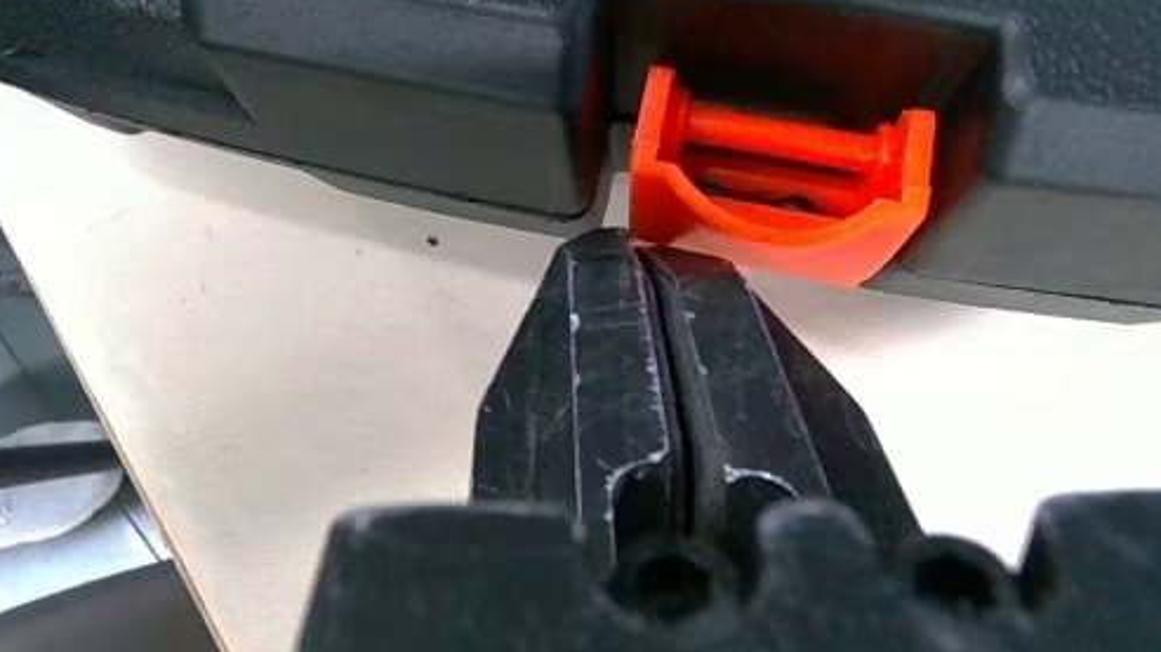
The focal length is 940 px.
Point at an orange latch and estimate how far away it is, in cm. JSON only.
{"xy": [794, 196], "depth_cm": 8.5}
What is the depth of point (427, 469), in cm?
13.8
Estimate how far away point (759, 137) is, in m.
0.080
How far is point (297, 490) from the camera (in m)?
0.139
